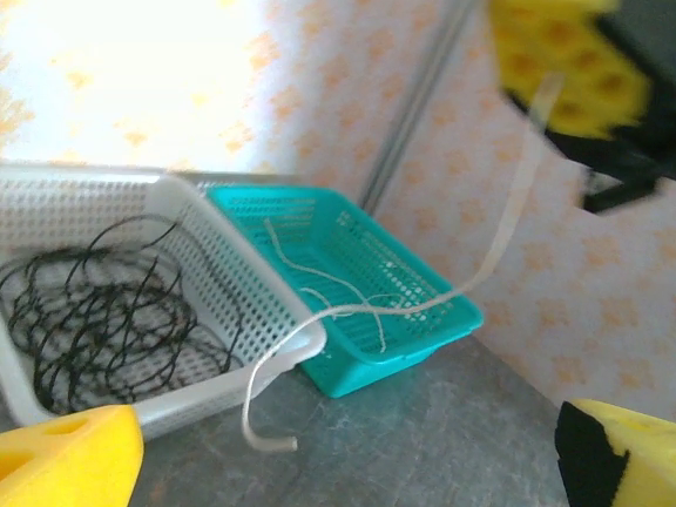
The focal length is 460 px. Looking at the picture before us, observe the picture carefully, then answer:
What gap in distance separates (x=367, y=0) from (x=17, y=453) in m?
0.734

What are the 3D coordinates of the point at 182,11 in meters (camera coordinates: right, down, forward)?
(-0.177, -0.276, 0.524)

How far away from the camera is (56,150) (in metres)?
0.525

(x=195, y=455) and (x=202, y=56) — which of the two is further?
(x=202, y=56)

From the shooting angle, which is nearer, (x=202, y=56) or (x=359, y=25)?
(x=202, y=56)

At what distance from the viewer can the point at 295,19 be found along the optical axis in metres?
0.621

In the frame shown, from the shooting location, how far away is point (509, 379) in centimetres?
71.3

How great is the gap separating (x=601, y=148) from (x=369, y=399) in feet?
1.487

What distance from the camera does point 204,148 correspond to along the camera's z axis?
25.74 inches

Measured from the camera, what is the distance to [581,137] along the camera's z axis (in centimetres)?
16.6

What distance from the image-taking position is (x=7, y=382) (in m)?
0.295

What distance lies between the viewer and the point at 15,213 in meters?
0.505

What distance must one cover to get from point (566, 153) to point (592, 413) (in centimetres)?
12.4

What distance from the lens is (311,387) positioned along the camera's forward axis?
21.20 inches

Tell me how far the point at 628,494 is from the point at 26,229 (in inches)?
23.72

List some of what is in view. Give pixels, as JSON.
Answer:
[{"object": "teal basket", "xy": [383, 369]}]

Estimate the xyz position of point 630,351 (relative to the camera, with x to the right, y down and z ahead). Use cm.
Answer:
(43.5, 14.5, 67.5)

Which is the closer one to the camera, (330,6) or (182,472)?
(182,472)
